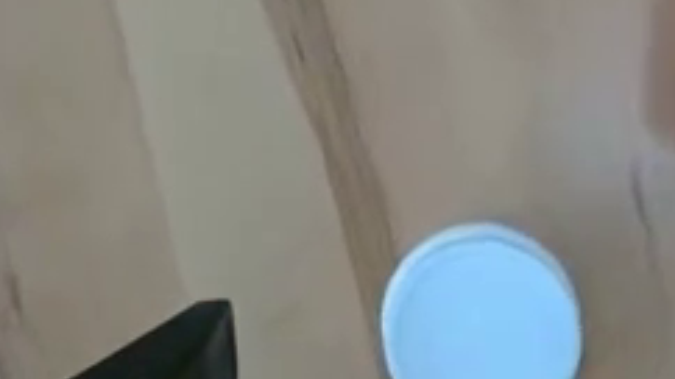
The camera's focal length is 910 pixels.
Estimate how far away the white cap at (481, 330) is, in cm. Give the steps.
Physical span ≈ 3.6 cm
Edges: (380, 330), (581, 330)
Apparent span = 581 - 380 = 201 px
Distance = focal length × physical span / apparent span = 910 × 3.6 / 201 = 16.3 cm
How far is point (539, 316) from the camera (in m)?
0.16
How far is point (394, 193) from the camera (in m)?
0.23
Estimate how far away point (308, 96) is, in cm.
23.7
